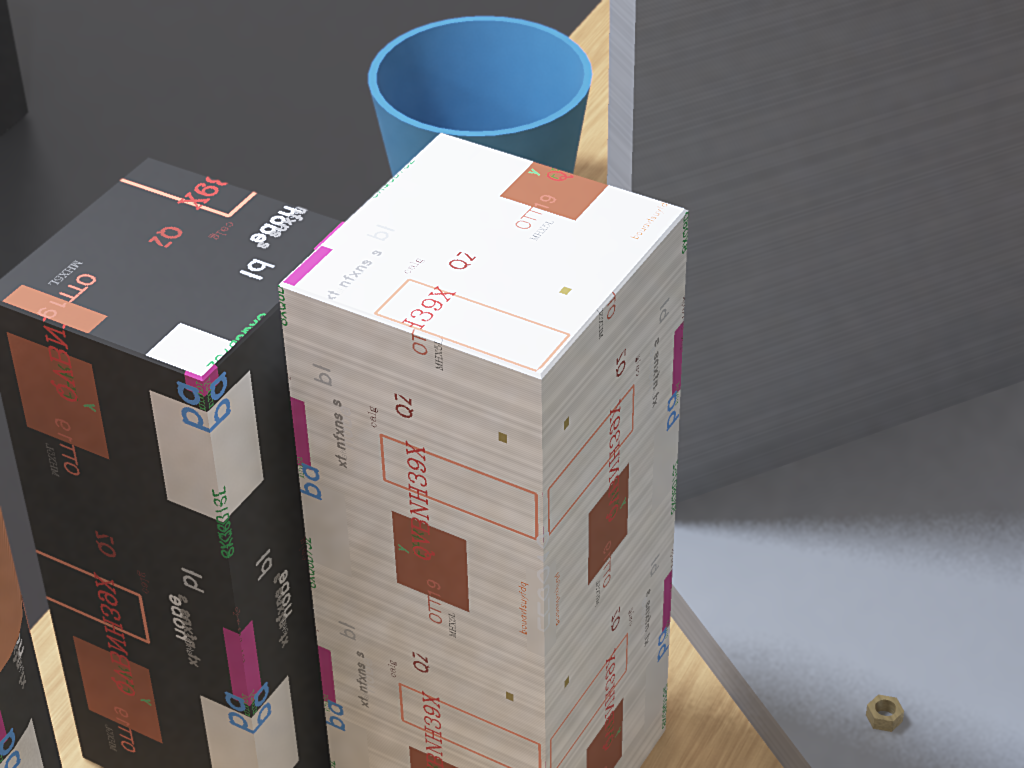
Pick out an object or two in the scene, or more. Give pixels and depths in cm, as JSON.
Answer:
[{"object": "box", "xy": [490, 464], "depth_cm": 51.0}]

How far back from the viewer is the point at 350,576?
566 mm

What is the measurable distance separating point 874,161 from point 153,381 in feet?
0.830

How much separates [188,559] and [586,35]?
47.9 cm

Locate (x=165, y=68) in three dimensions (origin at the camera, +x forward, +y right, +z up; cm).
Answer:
(255.2, -41.5, 37.8)

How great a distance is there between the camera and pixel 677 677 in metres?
0.677

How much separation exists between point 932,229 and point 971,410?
87 mm

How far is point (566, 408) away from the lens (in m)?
0.502

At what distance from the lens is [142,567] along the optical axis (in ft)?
1.884

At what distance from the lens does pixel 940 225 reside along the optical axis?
69.2 centimetres

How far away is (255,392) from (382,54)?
30.7cm

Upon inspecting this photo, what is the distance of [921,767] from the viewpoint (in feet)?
2.060

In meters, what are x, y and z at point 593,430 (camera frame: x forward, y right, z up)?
(0.523, 0.020, -0.011)

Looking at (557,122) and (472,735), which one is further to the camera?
(557,122)

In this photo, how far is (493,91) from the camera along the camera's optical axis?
0.848 meters

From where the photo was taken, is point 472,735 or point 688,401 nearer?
point 472,735

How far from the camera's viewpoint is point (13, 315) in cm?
53.6

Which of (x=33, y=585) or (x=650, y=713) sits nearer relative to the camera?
(x=650, y=713)
